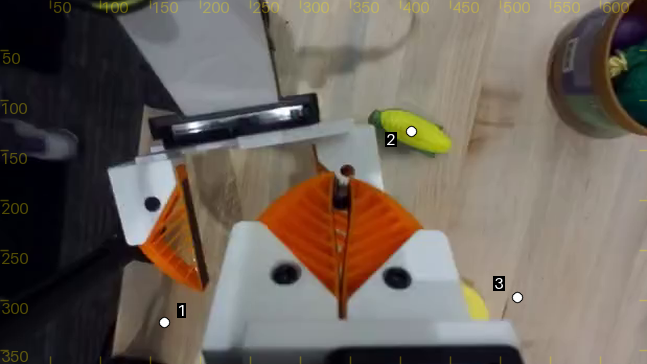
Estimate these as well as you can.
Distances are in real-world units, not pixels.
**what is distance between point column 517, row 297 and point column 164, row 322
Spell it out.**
sixteen inches

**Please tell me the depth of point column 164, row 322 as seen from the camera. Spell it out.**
eighteen inches

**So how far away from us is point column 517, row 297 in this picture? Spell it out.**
eighteen inches

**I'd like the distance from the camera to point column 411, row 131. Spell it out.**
sixteen inches

